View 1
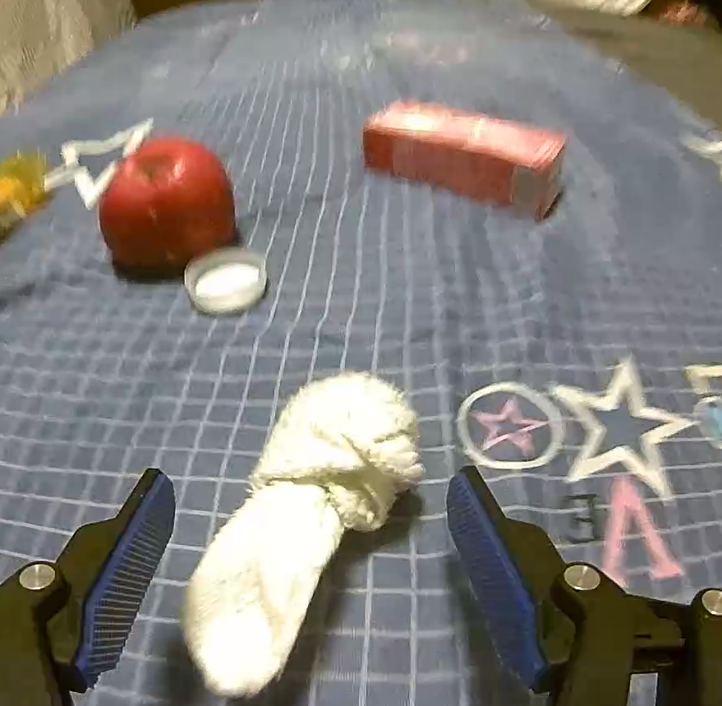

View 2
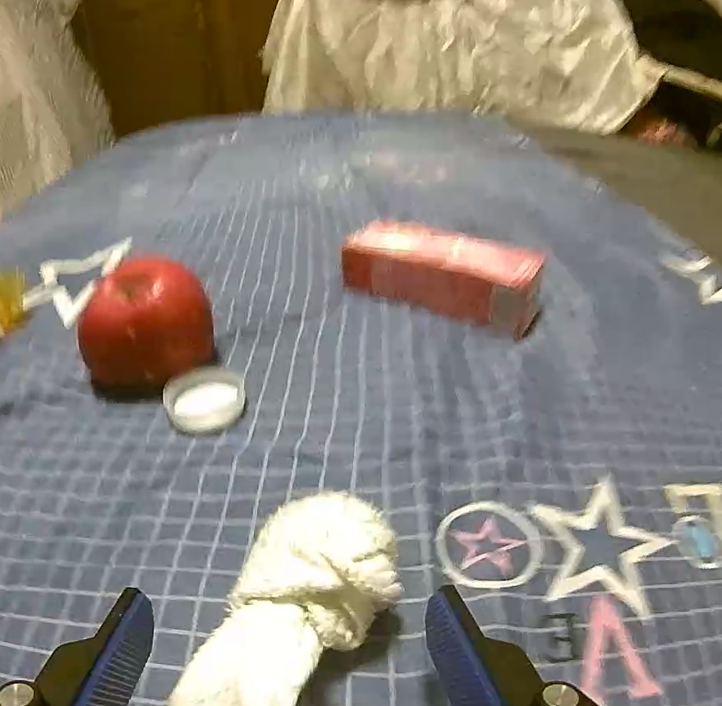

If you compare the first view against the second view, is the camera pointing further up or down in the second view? up
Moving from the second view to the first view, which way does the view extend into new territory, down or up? down
